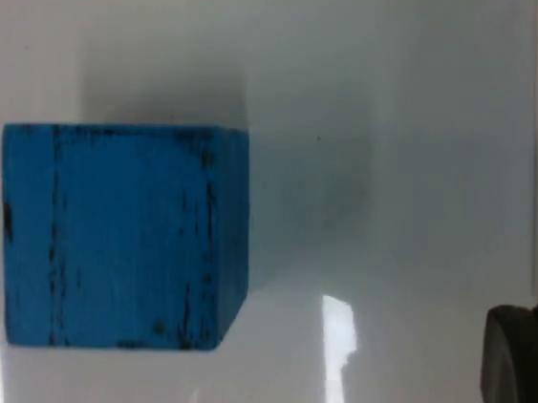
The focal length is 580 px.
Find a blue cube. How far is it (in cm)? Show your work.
Pixel: (125, 236)
Edges: (122, 347), (126, 125)
Apparent span = √((126 − 122)² + (347 − 125)²) = 222 px
Real span ≈ 5.3 cm
Depth = focal length × real span / apparent span = 580 × 5.3 / 222 = 13.8 cm
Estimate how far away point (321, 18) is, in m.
0.185
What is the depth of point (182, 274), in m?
0.138
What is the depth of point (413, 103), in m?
0.183
